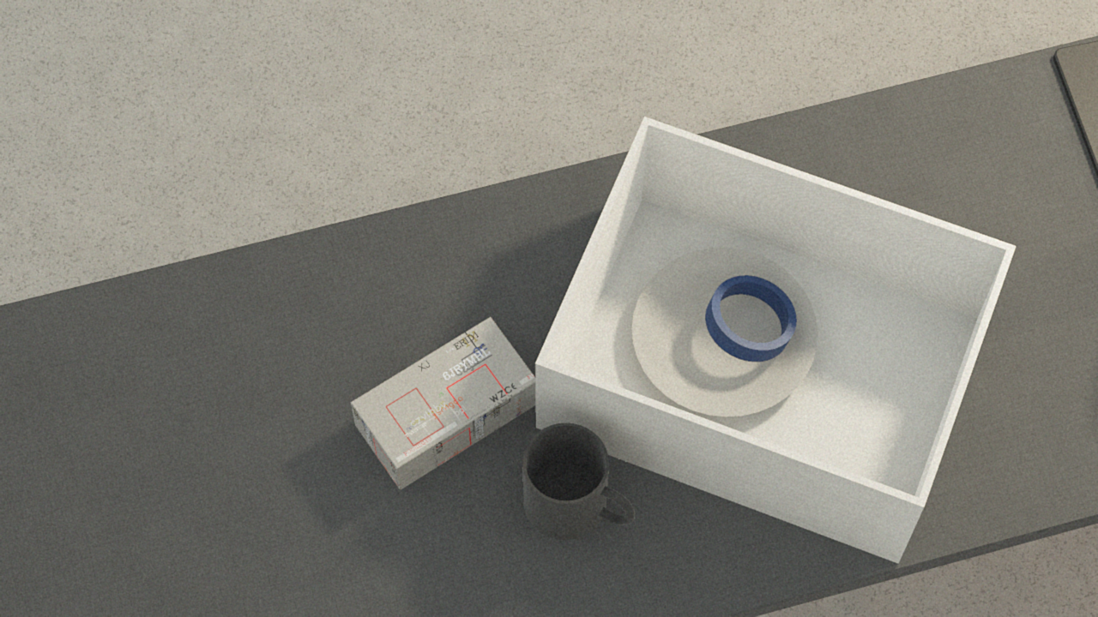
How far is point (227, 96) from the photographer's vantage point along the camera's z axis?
130.15 inches

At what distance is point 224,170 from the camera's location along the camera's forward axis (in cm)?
325.4

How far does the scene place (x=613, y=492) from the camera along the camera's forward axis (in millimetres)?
2230

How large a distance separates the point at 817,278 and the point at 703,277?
12.4 cm

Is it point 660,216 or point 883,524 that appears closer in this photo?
point 883,524

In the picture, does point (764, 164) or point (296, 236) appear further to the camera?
point (296, 236)

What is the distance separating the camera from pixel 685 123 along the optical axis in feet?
10.789

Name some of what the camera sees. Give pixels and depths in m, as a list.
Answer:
- plate (691, 349): 2.392 m

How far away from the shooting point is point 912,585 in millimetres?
2993

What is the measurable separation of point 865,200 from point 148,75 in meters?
1.400

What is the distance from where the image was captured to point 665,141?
92.06 inches

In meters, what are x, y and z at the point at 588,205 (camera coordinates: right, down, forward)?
(0.043, -0.114, 2.472)

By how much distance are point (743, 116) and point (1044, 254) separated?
911 mm

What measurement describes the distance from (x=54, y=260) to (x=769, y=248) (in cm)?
120.1

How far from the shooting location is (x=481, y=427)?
2.326 m

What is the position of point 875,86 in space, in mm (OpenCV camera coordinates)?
(481, -327, 3316)

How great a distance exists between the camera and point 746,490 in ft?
7.499

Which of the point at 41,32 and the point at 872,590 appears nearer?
the point at 872,590
